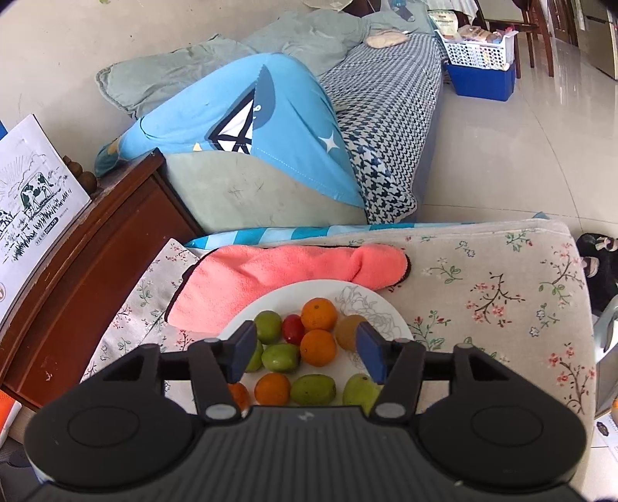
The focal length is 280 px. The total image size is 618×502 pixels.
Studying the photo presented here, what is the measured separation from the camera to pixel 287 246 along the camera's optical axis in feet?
1.099

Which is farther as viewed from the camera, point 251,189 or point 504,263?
point 251,189

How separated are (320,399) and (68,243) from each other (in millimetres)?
379

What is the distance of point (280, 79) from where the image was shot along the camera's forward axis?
0.851ft

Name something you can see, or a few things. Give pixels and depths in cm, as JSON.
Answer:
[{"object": "white plate", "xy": [367, 304], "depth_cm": 25.1}, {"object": "pink towel", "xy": [278, 278], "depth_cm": 31.5}, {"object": "orange", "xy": [318, 347], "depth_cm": 22.5}]

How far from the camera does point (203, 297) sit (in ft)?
1.095

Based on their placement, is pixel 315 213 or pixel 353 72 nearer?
pixel 315 213

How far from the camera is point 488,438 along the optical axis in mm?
41

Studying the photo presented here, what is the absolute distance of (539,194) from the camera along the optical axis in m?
0.648

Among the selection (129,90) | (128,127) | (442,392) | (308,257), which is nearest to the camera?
(442,392)

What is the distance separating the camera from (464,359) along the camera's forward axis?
2.93 inches

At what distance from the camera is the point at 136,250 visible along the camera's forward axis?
0.416m

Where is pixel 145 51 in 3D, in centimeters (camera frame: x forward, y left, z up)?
(64.6, 52.3, 68.3)

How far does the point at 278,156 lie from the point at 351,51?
1.323 metres

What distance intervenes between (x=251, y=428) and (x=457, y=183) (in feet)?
3.190

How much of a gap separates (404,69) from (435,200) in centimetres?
43.7

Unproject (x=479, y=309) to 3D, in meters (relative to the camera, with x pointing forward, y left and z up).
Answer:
(0.217, -0.153, -0.044)

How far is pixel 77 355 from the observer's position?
0.319m
